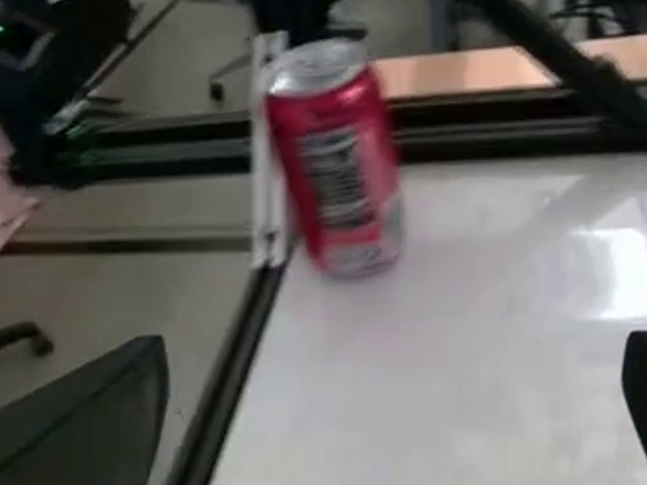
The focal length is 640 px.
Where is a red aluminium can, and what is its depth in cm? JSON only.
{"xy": [326, 104], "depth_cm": 31.4}
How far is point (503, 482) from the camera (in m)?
0.268
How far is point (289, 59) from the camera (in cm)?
34.8
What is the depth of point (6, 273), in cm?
196.4
